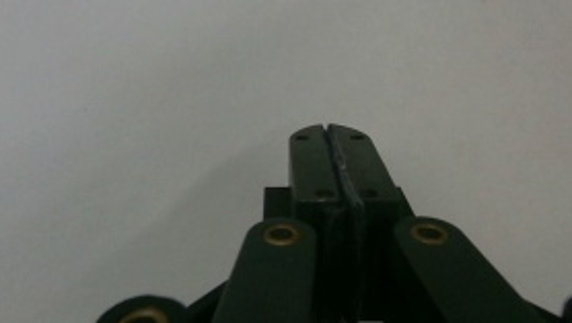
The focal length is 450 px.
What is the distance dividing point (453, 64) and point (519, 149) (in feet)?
0.110

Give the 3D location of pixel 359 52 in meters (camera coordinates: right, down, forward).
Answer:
(0.024, -0.036, 0.145)

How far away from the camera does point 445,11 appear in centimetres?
15.2

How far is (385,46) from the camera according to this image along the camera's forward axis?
14.6cm

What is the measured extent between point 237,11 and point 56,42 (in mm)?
61

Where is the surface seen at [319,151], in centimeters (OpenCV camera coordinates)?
(0.7, -0.2, 9.2)

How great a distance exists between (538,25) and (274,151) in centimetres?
10.2

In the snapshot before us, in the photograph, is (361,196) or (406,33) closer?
(361,196)

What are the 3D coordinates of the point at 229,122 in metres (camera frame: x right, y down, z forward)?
(-0.017, -0.012, 0.135)

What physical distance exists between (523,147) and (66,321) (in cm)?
13.4

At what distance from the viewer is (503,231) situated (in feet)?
0.400

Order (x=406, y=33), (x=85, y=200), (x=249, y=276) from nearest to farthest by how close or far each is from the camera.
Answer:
(x=249, y=276), (x=85, y=200), (x=406, y=33)

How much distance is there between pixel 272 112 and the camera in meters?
0.136

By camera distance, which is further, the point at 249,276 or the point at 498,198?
the point at 498,198

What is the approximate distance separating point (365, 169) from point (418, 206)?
0.047 metres

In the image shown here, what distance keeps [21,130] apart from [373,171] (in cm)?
10.8

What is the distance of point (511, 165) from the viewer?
0.425ft

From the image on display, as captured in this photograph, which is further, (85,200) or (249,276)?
(85,200)

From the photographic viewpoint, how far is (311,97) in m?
0.138

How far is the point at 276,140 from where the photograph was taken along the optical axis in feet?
0.435

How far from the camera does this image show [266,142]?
0.132m

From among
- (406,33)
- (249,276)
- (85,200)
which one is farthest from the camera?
(406,33)

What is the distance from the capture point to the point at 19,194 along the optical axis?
0.412ft
